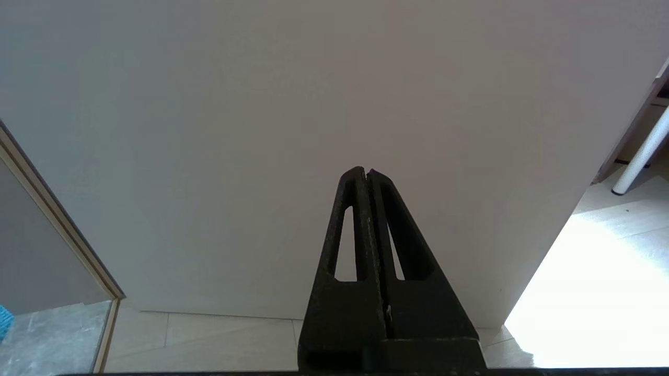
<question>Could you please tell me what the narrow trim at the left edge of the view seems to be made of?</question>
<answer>The trim appears to be made of wood or a wood-look material.</answer>
<question>Could you estimate how far the plain door panel seen at (x=313, y=105) is from the camera? Use centimeters. No need to be exact.</question>
<answer>48cm.</answer>
<question>From where the camera stands, is the spot at (x=466, y=69) or the spot at (x=581, y=243) closer?</question>
<answer>The spot at (x=466, y=69).</answer>
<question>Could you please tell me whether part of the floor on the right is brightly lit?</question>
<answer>Yes, it is.</answer>
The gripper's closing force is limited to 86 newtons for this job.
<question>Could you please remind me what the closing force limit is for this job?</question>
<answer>The closing force limit is 86 newtons.</answer>
<question>How far is the spot at (x=643, y=76) from me, looking through this camera? Use centimeters. No need to be exact.</question>
<answer>42cm.</answer>
<question>The spot at (x=168, y=288) or the spot at (x=345, y=141): which one is nearer the camera?</question>
<answer>The spot at (x=345, y=141).</answer>
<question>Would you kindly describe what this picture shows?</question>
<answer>A black two-fingered gripper points toward a large plain pale panel, with light floor tiles below, a doorway-like edge on the left, and a brightly lit patch of floor on the right.</answer>
